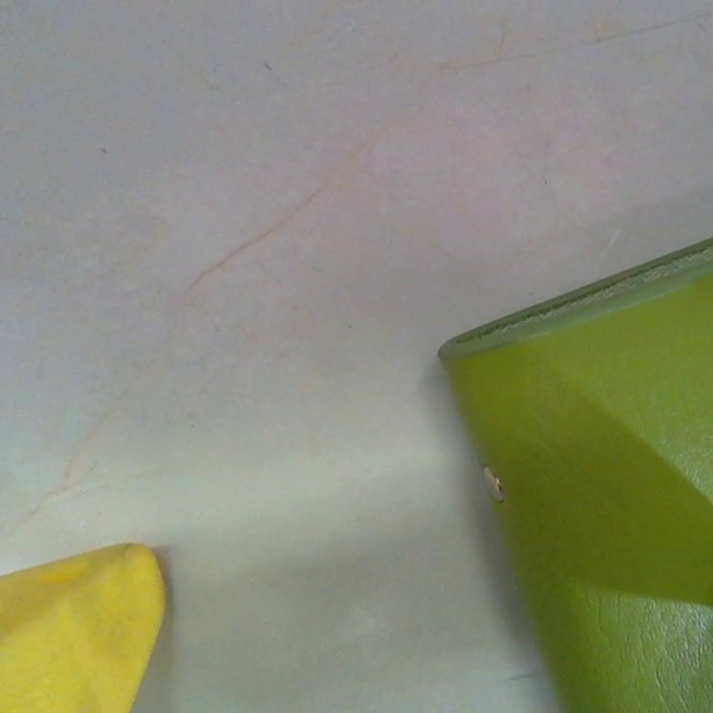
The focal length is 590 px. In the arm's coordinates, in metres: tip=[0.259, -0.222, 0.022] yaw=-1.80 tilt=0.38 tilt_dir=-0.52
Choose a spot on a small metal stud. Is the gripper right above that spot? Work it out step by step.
Small metal stud: at (495, 489)
Going straight down, the gripper lands at: (446, 552)
Error right in the image: about 0.007 m
Error up in the image: about 0.015 m
Image right, in the arm's axes = (cos(yaw), sin(yaw)) = (cos(-1.80), sin(-1.80)) = (-0.227, -0.974)
Image up, in the arm's axes = (-sin(yaw), cos(yaw)) = (0.974, -0.227)
Move = error right * image right + error up * image up = 0.007 * (-0.227, -0.974) + 0.015 * (0.974, -0.227) = (0.013, -0.010) m
New position = tip + move = (0.259, -0.222) + (0.013, -0.010) = (0.272, -0.232) m
Length of the move = sqrt(0.013^2 + (-0.010)^2) = 0.016 m
Lined up (within 0.02 m)? 0.016 < 0.02, so yes
